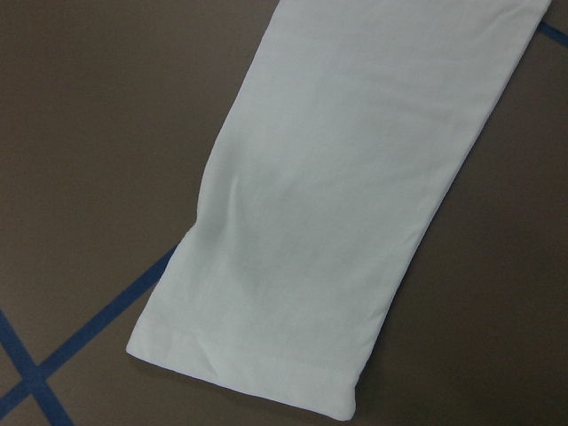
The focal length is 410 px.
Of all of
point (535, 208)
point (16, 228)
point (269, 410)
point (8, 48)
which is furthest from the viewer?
point (8, 48)

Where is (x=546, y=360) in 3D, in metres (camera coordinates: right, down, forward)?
(0.137, 0.076, 0.215)

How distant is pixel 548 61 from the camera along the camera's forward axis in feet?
0.91

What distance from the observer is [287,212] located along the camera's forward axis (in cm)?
25.5

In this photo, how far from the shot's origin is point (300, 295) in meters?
0.24

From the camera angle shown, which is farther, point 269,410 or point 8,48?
point 8,48

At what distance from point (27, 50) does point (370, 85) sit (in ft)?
0.87

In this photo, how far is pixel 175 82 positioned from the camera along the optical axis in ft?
0.98

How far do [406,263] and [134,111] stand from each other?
210mm

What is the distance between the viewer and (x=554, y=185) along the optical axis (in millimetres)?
248

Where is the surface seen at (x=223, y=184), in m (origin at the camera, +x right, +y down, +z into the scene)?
(-0.039, -0.020, 0.264)

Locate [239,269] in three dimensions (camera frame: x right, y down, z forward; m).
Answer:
(-0.027, 0.032, 0.244)

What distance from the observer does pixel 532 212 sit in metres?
0.24

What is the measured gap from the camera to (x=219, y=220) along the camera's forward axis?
0.26m

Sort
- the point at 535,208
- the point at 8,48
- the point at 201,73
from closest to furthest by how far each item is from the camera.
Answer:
the point at 535,208, the point at 201,73, the point at 8,48

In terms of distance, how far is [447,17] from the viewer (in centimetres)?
29.9

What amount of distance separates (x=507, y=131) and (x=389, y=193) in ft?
0.29

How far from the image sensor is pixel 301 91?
286mm

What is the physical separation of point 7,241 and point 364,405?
23.9cm

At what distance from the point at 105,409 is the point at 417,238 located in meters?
0.20

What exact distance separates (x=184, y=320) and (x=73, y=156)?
0.461 ft

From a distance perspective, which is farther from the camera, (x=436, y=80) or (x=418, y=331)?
(x=436, y=80)

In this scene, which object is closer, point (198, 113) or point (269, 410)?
point (269, 410)
